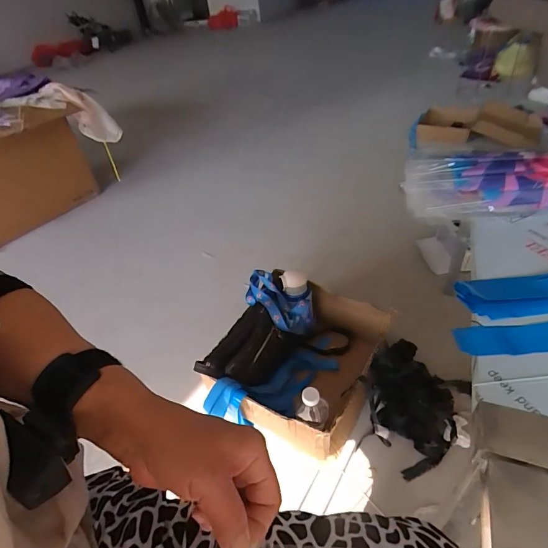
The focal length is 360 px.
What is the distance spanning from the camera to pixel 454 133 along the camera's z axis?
6.155 ft

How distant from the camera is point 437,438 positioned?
2.584 ft

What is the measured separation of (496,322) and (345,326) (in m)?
0.58

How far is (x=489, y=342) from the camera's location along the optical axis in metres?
0.45

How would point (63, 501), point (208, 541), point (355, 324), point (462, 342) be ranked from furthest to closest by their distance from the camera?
1. point (355, 324)
2. point (462, 342)
3. point (208, 541)
4. point (63, 501)

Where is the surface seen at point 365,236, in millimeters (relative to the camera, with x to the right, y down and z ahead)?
(381, -156, 1501)

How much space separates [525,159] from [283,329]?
0.61 meters

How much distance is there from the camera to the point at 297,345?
988 millimetres

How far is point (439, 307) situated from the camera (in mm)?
1147

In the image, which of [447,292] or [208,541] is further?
[447,292]

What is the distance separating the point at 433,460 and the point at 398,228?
0.87 metres

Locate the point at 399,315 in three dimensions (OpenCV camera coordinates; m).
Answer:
(0.413, 0.138, 1.186)

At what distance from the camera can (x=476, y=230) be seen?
674 millimetres

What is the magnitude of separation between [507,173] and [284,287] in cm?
55.3

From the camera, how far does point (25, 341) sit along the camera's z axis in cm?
25.7

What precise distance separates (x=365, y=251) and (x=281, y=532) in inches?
52.93

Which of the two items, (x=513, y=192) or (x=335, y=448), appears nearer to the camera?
(x=513, y=192)

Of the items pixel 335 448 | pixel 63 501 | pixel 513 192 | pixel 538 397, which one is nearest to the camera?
pixel 63 501

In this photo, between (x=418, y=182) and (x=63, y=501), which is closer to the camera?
(x=63, y=501)

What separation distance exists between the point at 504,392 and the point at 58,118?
185.2 cm

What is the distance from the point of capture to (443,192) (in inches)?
26.04

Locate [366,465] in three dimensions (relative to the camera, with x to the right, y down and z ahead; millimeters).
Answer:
(204, 421, 793)

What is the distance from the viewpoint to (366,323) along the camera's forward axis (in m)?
0.97
